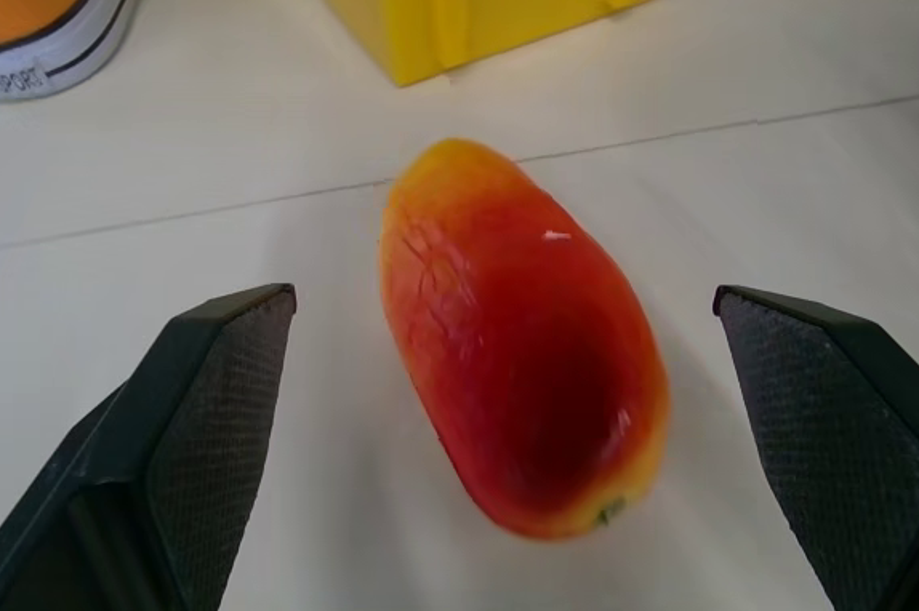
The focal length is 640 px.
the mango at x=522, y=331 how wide 55 millimetres wide.
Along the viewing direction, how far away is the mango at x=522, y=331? Approximately 134 millimetres.
